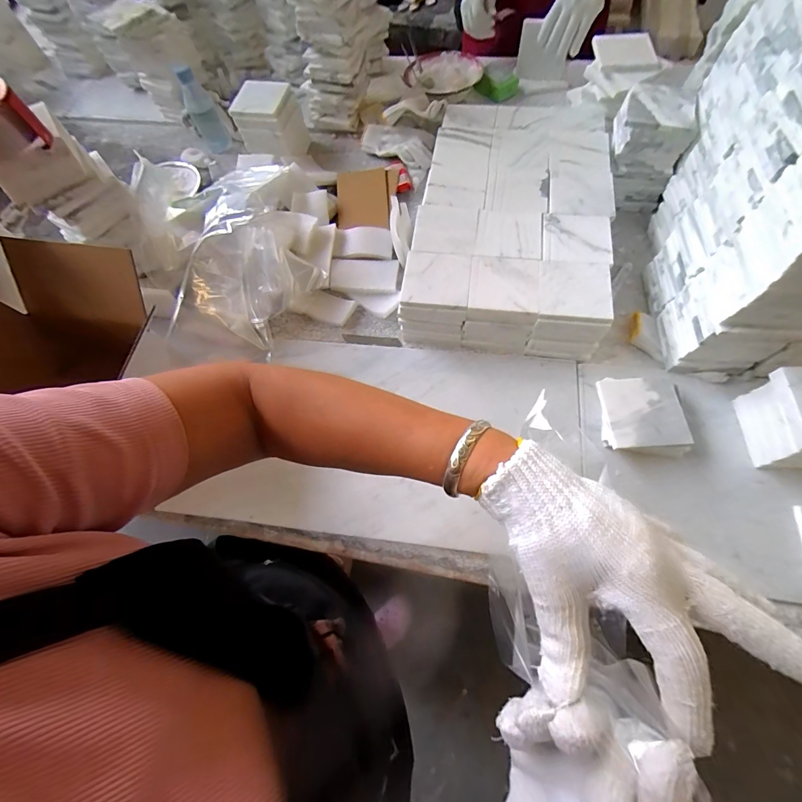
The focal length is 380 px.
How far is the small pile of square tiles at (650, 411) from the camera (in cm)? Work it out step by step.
Edge pixels: (601, 432), (691, 433)
Actual size ≈ 12.8 cm
Size in pixels = √((691 − 601)² + (433 − 432)²) = 90 px
Distance from the camera = focal length × actual size ÷ size in pixels = 380 × 12.8 ÷ 90 = 54.0 cm
